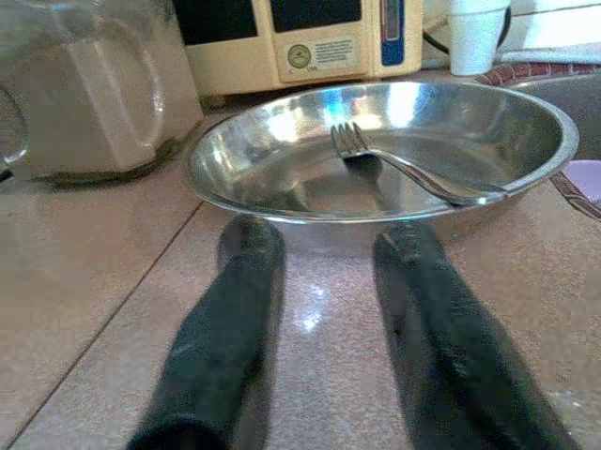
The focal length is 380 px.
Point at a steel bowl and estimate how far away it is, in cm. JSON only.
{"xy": [268, 163], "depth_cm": 24.4}
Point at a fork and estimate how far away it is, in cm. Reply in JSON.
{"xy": [351, 138], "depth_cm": 25.0}
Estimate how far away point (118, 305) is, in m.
0.155
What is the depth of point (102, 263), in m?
0.181
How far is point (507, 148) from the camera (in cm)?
20.1
